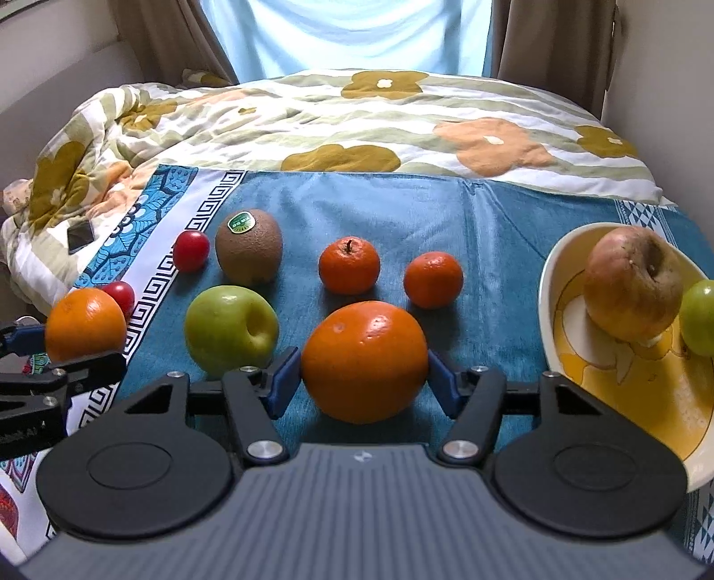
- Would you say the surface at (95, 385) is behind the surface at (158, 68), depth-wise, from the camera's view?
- No.
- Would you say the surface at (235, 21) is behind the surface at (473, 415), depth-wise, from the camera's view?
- Yes.
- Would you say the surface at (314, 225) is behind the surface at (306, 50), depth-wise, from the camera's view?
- No.
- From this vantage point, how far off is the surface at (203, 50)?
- The depth is 1.203 m.
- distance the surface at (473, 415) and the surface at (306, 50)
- The distance is about 1.620 m.
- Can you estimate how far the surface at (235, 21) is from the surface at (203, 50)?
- Estimated: 0.211 m.
